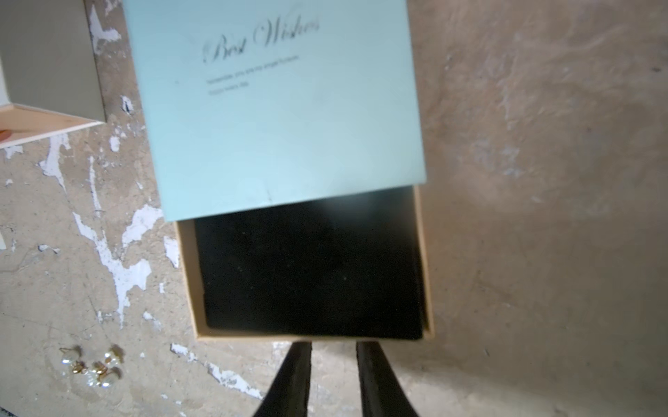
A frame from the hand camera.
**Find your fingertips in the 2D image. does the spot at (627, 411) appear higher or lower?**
The spot at (627, 411) is lower in the 2D image.

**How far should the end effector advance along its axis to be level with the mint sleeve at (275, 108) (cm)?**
Looks like 1.7cm.

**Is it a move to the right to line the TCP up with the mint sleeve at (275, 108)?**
No.

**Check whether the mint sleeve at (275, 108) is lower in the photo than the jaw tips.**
No.

